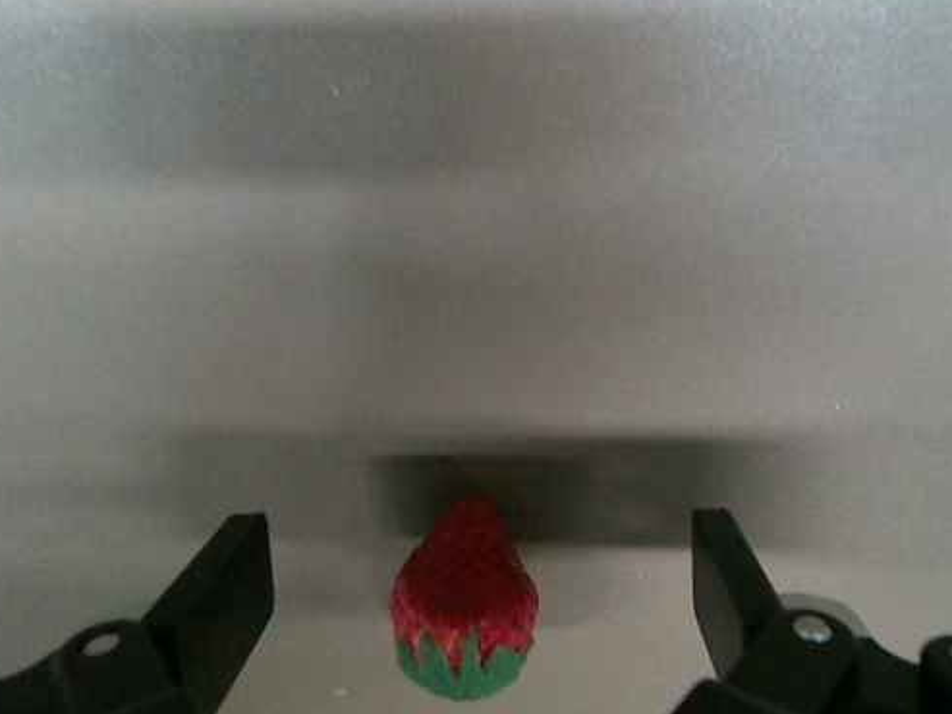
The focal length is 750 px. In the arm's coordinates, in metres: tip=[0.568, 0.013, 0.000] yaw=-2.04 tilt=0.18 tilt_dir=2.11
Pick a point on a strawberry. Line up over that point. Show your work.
Strawberry: pixel (464, 603)
Where the gripper would land: (482, 529)
Offset right in the image ≈ -0.001 m
Offset up in the image ≈ -0.005 m
Image right, in the arm's axes = (cos(yaw), sin(yaw)) = (cos(-2.04), sin(-2.04)) = (-0.452, -0.892)
Image up, in the arm's axes = (-sin(yaw), cos(yaw)) = (0.892, -0.452)
Move = offset right · image right + offset up · image up = -0.001 · (-0.452, -0.892) + (-0.005) · (0.892, -0.452) = (-0.004, 0.003) m
New position = tip + move = (0.568, 0.013) + (-0.004, 0.003) = (0.564, 0.016) m
Distance to move = √((-0.004)² + 0.003²) = 0.005 m
Already lined up (within 0.02 m)? 0.005 < 0.02, so yes
